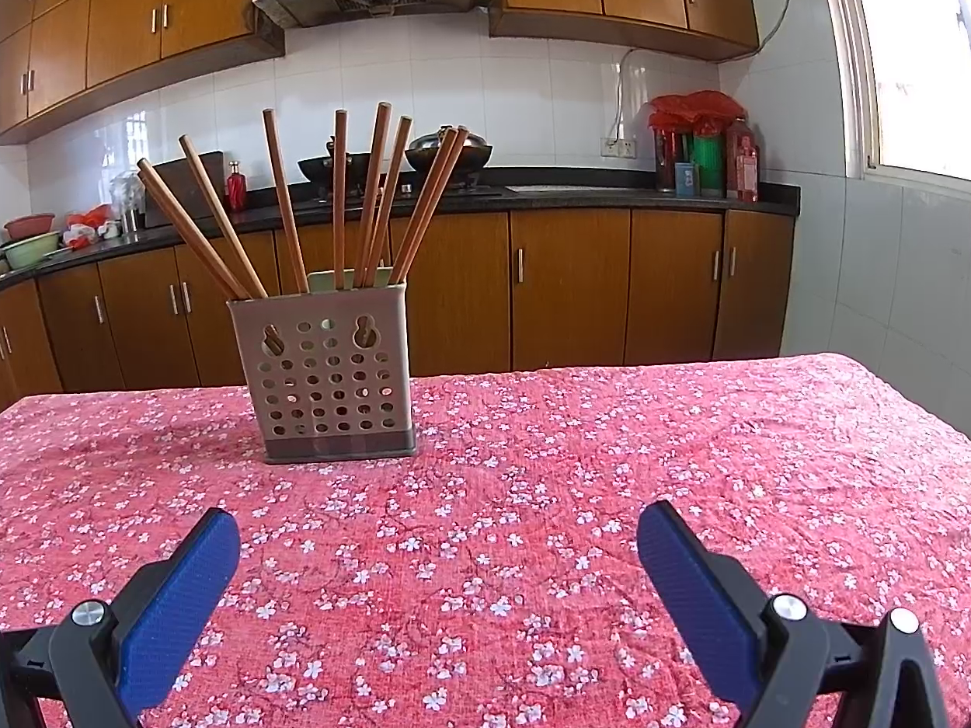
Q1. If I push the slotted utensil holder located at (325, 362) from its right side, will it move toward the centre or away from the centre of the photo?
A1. Away from the centre.

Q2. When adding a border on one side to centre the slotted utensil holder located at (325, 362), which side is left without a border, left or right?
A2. Right.

